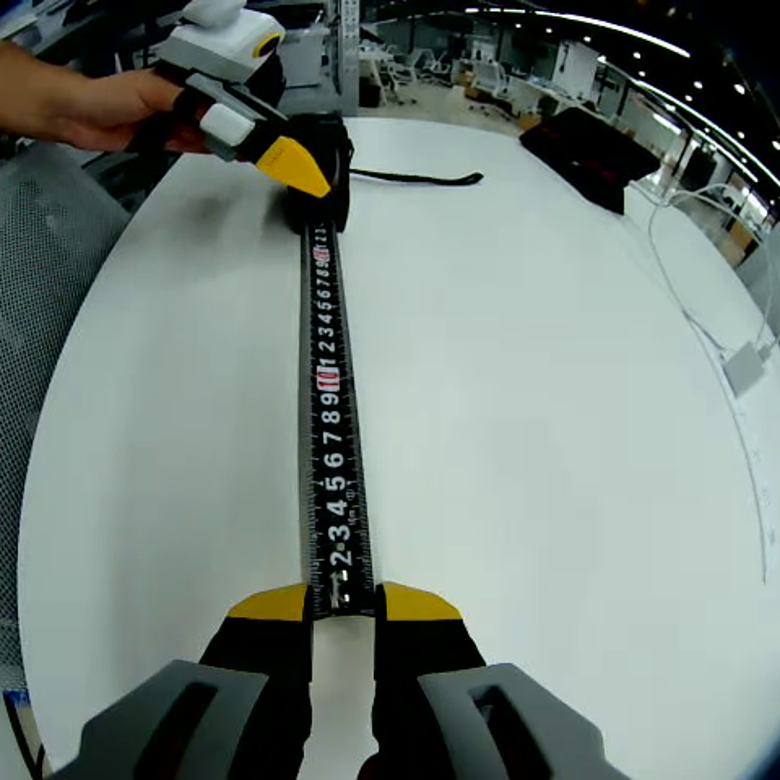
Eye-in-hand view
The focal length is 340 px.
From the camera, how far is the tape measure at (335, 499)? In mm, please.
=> About 130 mm
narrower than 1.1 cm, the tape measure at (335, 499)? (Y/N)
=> N
